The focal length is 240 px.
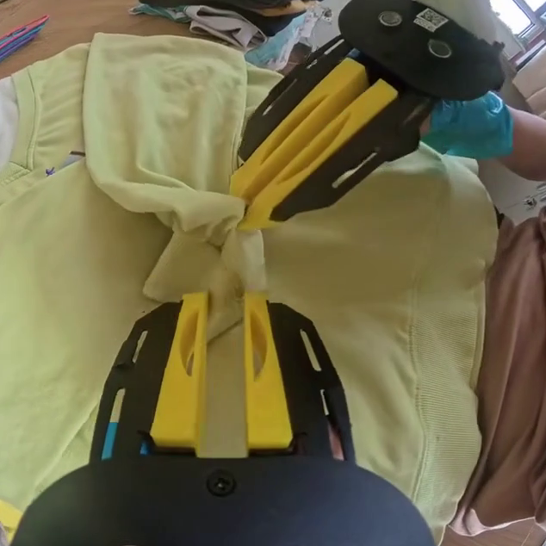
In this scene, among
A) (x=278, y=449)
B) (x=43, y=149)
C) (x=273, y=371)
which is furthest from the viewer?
(x=43, y=149)

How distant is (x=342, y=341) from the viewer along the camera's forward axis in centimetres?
22.7

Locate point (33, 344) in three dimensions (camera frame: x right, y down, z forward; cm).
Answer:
(-20.2, 5.9, 13.3)

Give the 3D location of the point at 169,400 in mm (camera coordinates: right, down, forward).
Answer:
(-31, 39, 63)

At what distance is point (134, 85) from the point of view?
8.79 inches

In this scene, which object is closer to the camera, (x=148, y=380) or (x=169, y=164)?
(x=148, y=380)

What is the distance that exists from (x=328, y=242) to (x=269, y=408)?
0.225 meters

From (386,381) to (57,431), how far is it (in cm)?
29.5

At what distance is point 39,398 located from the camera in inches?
4.73

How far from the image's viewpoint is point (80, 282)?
0.173 metres

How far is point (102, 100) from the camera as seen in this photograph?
0.214m

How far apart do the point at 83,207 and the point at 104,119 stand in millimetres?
124

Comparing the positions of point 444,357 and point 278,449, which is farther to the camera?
point 444,357

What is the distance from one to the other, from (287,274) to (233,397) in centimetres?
13.9

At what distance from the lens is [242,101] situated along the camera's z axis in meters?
0.274

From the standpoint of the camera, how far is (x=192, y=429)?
0.057 metres

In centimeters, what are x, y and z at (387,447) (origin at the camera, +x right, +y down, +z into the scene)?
(10.4, 14.2, 16.2)

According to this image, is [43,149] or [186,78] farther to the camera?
[186,78]

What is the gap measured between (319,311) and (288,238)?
86 mm

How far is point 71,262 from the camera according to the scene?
17.2 centimetres

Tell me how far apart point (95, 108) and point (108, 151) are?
87 mm

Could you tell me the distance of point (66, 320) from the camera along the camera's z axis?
6.26 inches

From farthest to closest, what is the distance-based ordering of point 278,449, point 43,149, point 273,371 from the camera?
point 43,149 > point 273,371 > point 278,449
